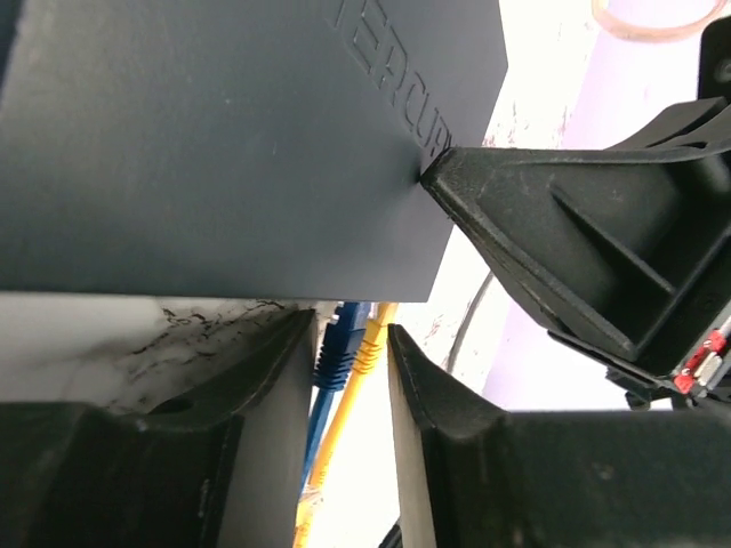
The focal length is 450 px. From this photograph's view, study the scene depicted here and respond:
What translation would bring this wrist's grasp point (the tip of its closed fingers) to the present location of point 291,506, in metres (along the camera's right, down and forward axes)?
(-0.013, 0.038, -0.038)

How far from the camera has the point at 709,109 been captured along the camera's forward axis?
0.154 metres

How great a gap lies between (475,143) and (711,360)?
100 mm

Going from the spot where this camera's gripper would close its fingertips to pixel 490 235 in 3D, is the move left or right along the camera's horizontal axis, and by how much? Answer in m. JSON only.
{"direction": "right", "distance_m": 0.041}

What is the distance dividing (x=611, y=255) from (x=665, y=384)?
40mm

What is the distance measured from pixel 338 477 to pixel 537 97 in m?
0.307

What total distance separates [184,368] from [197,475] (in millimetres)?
62

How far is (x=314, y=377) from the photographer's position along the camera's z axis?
0.490ft

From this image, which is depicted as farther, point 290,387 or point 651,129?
point 651,129

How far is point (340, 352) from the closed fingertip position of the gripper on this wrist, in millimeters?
6

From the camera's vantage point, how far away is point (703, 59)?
0.188m

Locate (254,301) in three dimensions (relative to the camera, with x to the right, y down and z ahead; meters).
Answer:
(-0.032, 0.006, 0.125)

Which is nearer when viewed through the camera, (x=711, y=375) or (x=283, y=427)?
(x=283, y=427)

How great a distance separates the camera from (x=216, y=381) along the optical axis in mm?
90

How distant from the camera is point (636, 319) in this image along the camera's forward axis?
0.137 m

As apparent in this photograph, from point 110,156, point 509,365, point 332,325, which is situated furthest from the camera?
point 509,365

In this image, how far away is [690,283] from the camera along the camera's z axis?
0.133m

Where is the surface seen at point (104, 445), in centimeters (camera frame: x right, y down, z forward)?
(-2.4, 1.5, 3.9)

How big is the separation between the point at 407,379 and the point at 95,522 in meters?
0.063

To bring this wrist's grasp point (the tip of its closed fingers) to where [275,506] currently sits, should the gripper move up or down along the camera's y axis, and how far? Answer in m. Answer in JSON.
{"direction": "down", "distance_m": 0.029}

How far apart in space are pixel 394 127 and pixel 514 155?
0.044 meters

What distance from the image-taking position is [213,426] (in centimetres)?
6.2

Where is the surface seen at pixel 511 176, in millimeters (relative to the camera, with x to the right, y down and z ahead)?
(40, -29, 125)

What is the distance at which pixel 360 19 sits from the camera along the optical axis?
0.072 metres

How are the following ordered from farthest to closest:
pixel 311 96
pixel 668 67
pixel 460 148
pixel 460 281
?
pixel 668 67 → pixel 460 281 → pixel 460 148 → pixel 311 96

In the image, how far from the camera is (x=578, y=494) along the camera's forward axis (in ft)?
0.097

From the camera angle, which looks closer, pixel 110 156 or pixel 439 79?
pixel 110 156
